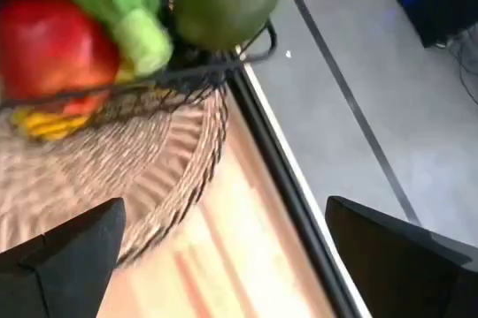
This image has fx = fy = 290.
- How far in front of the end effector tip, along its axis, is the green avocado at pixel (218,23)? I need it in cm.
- About 9.8 centimeters along the axis.
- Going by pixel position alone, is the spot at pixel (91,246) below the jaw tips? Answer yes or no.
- Yes.
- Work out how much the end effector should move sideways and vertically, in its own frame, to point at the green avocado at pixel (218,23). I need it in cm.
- Go 0.1 centimeters left and 7.2 centimeters up.
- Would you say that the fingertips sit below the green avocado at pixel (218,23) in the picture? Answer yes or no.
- Yes.
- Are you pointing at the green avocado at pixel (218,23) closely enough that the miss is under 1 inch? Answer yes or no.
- No
